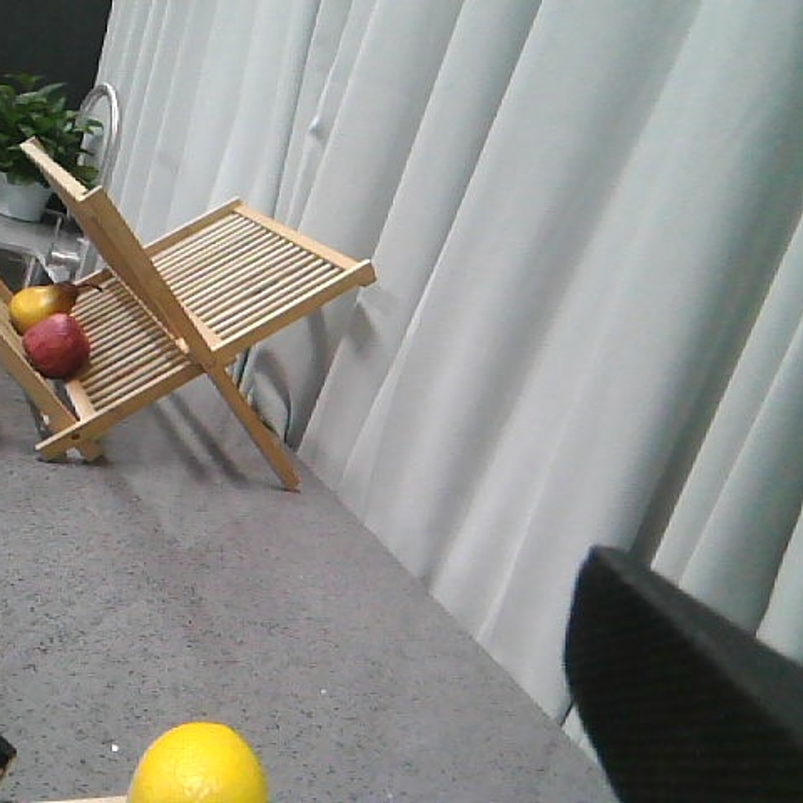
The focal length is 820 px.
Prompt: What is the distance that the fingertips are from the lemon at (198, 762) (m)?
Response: 0.30 m

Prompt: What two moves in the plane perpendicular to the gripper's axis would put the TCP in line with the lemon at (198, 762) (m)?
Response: left: 0.04 m; down: 0.22 m

